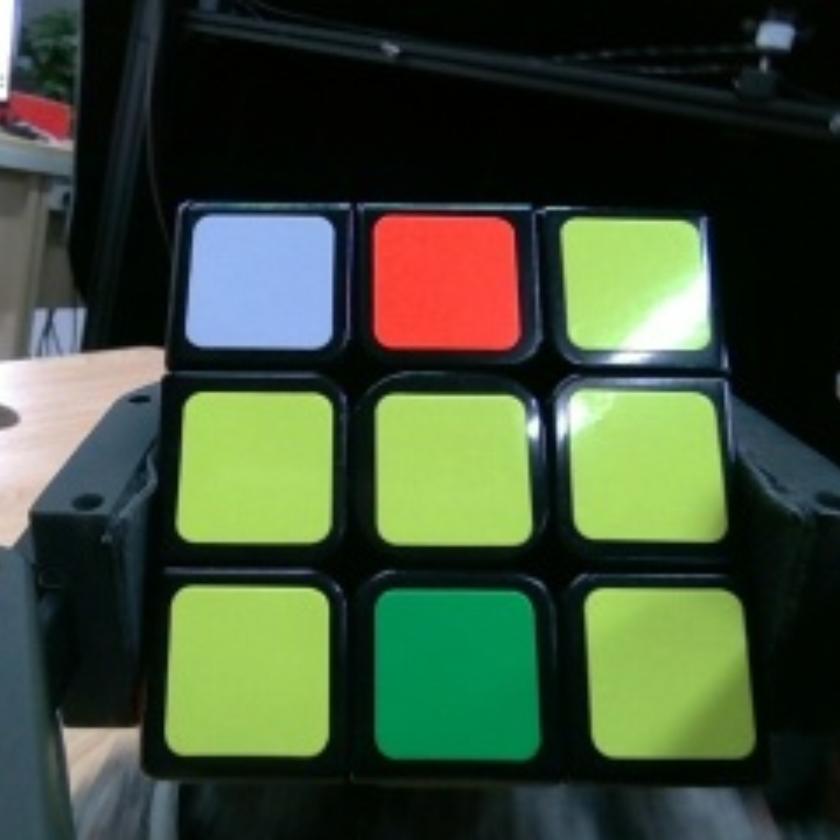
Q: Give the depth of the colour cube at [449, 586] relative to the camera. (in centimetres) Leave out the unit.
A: 7.4
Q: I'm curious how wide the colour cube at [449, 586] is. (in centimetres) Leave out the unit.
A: 5.6
